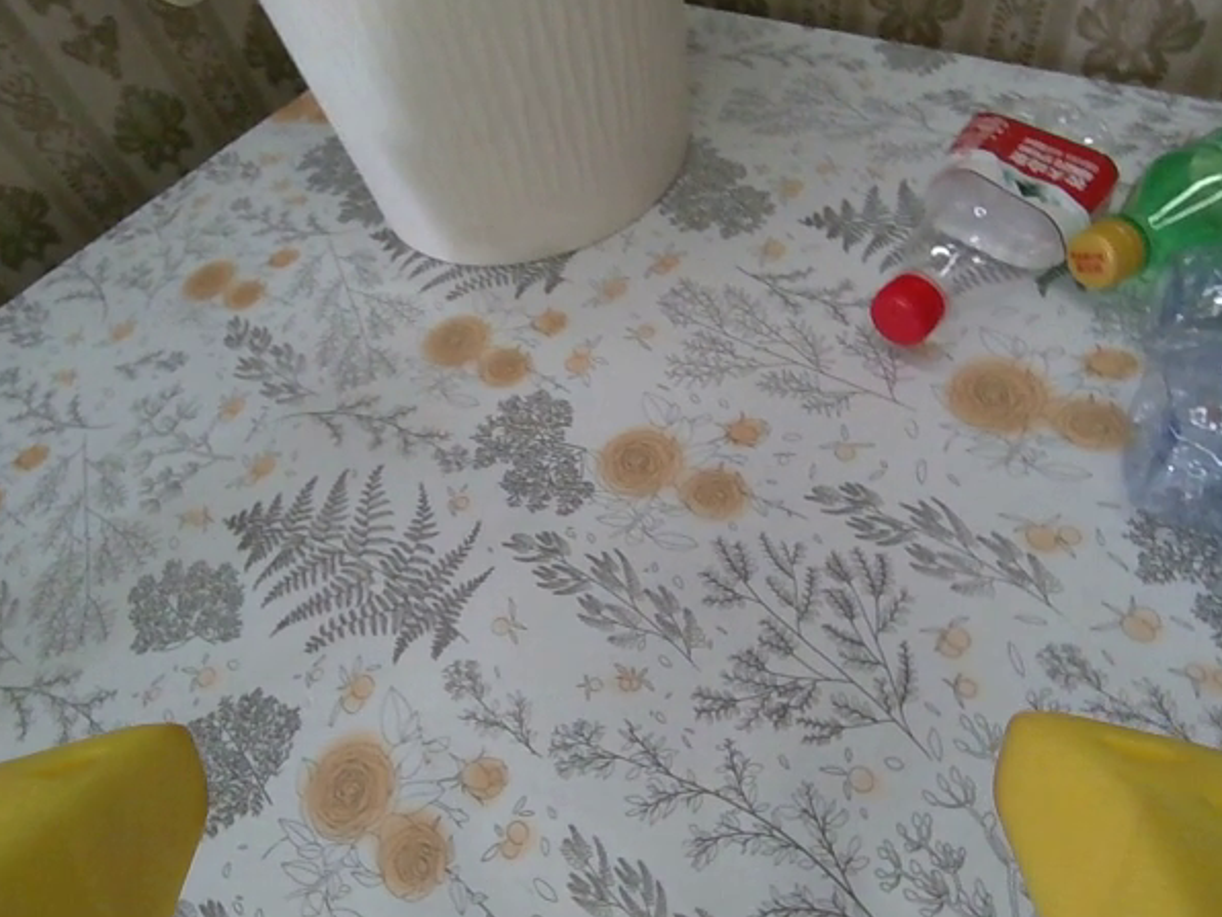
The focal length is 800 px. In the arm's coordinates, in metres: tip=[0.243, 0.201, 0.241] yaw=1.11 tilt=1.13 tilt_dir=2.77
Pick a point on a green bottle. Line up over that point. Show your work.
Green bottle: at (1184, 200)
Where the gripper would land: below the image
Gap right in the image ≈ 0.251 m
Gap up in the image ≈ 0.288 m
Image right, in the arm's axes = (cos(yaw), sin(yaw)) = (cos(1.11), sin(1.11)) = (0.445, 0.896)
Image up, in the arm's axes = (-sin(yaw), cos(yaw)) = (-0.896, 0.445)
Move = gap right · image right + gap up · image up = 0.251 · (0.445, 0.896) + 0.288 · (-0.896, 0.445) = (-0.146, 0.353) m
Target = tip + move = (0.243, 0.201) + (-0.146, 0.353) = (0.097, 0.554) m
Distance to move = √((-0.146)² + 0.353²) = 0.382 m
Lined up before moving (within 0.02 m)? 0.382 ≥ 0.02, so no
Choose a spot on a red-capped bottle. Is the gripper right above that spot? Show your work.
Red-capped bottle: at (985, 210)
Where the gripper would land: below the image
Gap right in the image ≈ 0.173 m
Gap up in the image ≈ 0.313 m
Image right, in the arm's axes = (cos(yaw), sin(yaw)) = (cos(1.11), sin(1.11)) = (0.445, 0.896)
Image up, in the arm's axes = (-sin(yaw), cos(yaw)) = (-0.896, 0.445)
Move = gap right · image right + gap up · image up = 0.173 · (0.445, 0.896) + 0.313 · (-0.896, 0.445) = (-0.203, 0.294) m
Target = tip + move = (0.243, 0.201) + (-0.203, 0.294) = (0.040, 0.495) m
Distance to move = √((-0.203)² + 0.294²) = 0.357 m
Lined up (within 0.02 m)? 0.357 ≥ 0.02, so no
